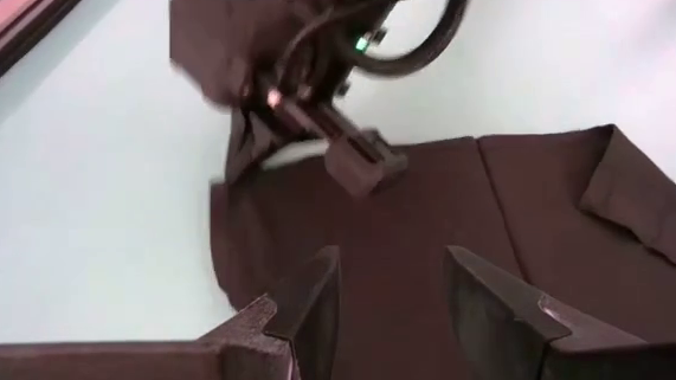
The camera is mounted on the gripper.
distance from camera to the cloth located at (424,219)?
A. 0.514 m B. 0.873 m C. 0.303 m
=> C
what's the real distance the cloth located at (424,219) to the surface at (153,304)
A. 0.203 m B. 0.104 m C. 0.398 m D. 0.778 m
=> A
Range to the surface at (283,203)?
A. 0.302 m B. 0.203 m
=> A
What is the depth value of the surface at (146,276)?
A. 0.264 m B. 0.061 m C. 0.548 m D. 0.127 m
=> A
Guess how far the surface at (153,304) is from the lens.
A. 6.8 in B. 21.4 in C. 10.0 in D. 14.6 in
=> C
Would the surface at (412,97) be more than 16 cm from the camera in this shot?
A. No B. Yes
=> B
